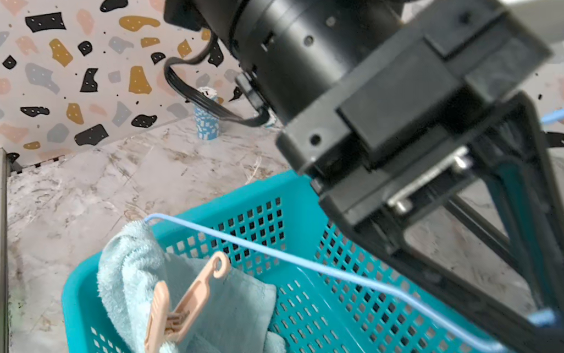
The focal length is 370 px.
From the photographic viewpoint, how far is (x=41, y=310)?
1.186ft

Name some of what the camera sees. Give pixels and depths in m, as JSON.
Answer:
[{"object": "peach clothespin", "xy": [181, 304], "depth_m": 0.217}, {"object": "pale blue towel", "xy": [131, 276], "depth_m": 0.223}]

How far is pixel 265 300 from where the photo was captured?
1.252 ft

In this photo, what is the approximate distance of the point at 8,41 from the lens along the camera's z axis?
48.3 cm

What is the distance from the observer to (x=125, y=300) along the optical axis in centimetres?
22.9

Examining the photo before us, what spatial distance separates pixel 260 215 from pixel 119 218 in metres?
0.21

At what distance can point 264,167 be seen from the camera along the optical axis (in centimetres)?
54.2

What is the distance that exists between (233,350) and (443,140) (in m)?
0.28

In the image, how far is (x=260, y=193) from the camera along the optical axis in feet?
1.18

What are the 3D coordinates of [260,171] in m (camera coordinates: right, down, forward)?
(-0.035, -0.006, 0.537)

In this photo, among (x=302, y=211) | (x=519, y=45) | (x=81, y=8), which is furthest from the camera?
(x=81, y=8)

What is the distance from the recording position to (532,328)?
13.1 centimetres

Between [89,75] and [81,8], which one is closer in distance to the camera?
[81,8]

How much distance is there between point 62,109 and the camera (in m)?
0.57

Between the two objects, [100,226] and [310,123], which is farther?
[100,226]

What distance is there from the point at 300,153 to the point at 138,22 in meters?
0.57

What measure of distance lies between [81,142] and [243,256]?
1.407 ft

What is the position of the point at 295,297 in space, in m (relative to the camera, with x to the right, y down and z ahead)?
(0.011, 0.119, 0.398)
